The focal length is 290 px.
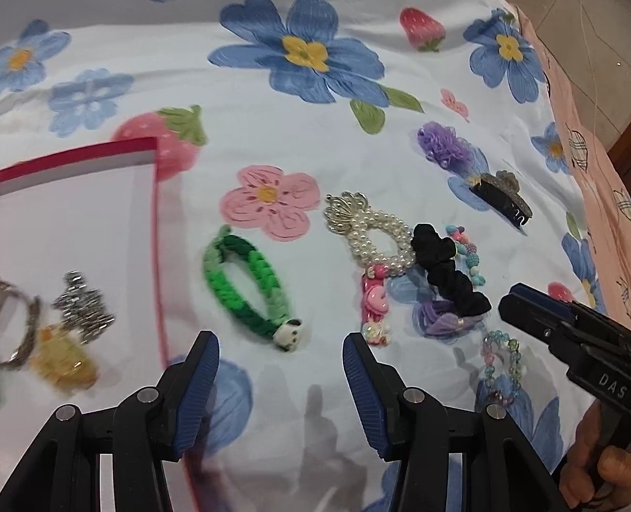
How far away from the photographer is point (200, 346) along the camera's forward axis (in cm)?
10.1

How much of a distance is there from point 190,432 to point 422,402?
0.222 ft

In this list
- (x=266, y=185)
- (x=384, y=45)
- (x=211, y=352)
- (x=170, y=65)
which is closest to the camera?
(x=211, y=352)

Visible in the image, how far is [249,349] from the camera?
16.8cm

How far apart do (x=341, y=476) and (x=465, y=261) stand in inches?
8.60

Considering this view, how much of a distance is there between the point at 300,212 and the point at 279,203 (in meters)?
0.018

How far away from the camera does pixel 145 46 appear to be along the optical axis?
10.36 inches

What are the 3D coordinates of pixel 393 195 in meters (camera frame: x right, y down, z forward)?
(0.076, -0.058, 0.275)

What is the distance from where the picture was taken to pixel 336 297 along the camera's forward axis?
0.204 m

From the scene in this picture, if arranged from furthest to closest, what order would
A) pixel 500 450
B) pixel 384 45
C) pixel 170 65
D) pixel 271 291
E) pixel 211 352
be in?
pixel 384 45
pixel 170 65
pixel 271 291
pixel 211 352
pixel 500 450

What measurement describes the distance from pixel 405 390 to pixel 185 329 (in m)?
0.136

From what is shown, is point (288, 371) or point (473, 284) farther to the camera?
point (473, 284)

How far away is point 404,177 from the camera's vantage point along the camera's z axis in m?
0.297

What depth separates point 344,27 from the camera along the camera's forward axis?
40.2 centimetres

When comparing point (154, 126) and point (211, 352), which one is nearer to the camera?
point (211, 352)

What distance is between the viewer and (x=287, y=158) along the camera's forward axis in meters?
0.258

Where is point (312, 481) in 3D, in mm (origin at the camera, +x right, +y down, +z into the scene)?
(2, 125, 130)

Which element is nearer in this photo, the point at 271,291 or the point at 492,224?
the point at 271,291

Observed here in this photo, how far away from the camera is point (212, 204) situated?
0.215 meters

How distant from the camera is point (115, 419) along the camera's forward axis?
5.6cm

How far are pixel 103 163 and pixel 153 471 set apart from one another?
0.252 meters

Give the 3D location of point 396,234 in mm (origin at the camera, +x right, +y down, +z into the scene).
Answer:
(69, -19, 246)

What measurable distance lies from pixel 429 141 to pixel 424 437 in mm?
363
